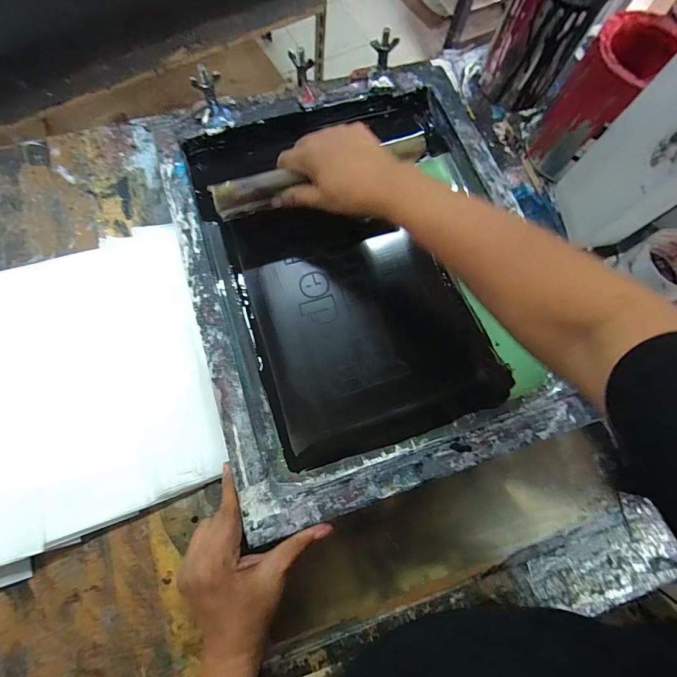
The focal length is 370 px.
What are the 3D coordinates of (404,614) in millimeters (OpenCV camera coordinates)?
(68, 284, 378)

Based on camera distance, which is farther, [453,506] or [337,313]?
[453,506]

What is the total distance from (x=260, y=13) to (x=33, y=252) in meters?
1.02

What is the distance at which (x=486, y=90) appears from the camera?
55.3 centimetres

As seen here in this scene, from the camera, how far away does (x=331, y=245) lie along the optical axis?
461mm

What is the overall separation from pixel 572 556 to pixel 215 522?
0.38m

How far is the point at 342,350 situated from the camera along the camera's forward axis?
0.43 metres

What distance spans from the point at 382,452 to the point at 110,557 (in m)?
0.30

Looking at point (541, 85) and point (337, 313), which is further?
point (541, 85)

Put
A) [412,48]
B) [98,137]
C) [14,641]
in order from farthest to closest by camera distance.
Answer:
[412,48]
[98,137]
[14,641]

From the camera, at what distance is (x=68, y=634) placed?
1.156ft

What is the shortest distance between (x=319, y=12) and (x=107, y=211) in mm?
1107

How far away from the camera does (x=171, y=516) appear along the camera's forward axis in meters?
0.39

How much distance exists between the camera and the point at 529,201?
1.676 feet

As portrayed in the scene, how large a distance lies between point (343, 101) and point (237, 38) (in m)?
0.82

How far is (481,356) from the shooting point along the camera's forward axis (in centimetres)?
43.0

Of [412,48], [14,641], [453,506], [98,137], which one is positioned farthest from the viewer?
[412,48]

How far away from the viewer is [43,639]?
350mm

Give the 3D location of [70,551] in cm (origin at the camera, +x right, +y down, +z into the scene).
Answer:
(-27.5, 21.9, 37.8)

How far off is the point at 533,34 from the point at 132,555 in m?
0.76

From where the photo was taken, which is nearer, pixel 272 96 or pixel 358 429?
pixel 358 429

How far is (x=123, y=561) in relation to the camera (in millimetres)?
375

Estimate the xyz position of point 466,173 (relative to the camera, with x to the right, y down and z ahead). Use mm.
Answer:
(169, -218, 486)
